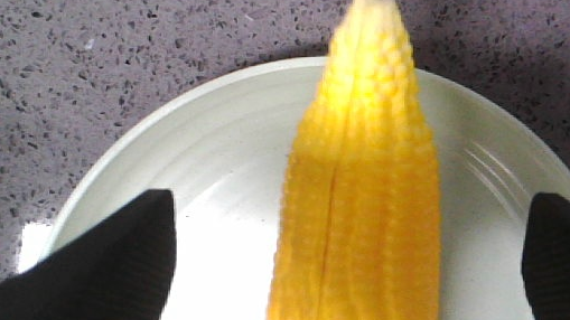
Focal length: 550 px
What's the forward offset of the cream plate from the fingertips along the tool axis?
Roughly 72 millimeters.
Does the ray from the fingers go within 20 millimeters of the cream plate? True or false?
False.
